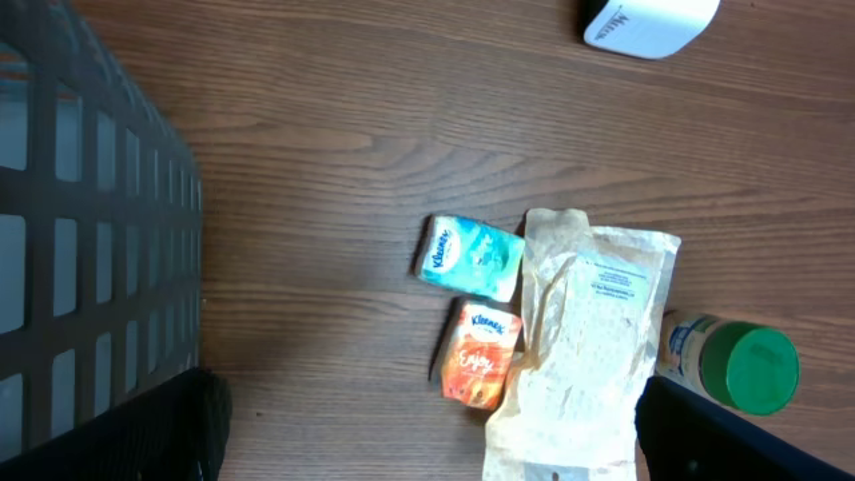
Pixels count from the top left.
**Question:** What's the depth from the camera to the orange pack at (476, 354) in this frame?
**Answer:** Around 33.2 centimeters.

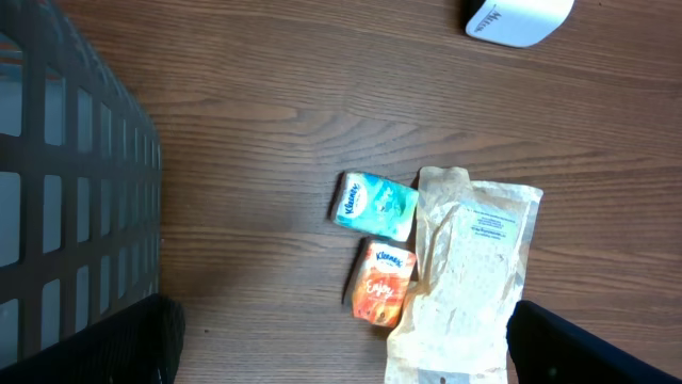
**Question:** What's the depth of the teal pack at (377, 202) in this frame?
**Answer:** Around 32.8 centimeters.

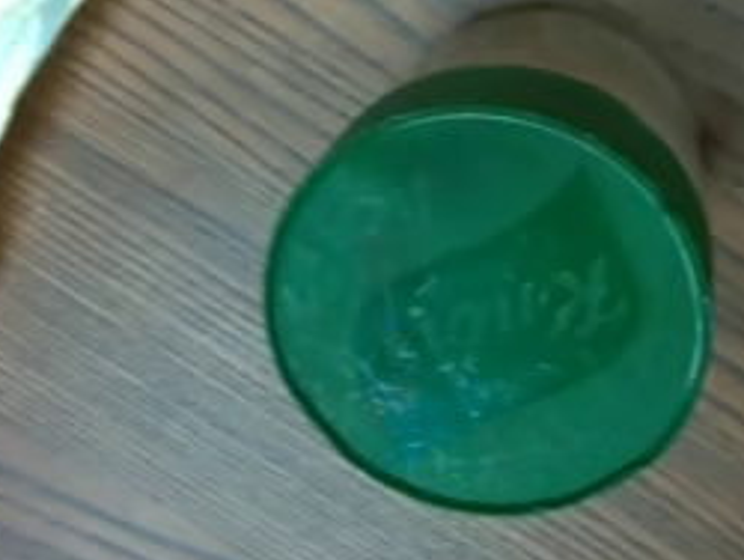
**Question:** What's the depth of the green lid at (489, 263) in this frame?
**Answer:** Around 13.6 centimeters.

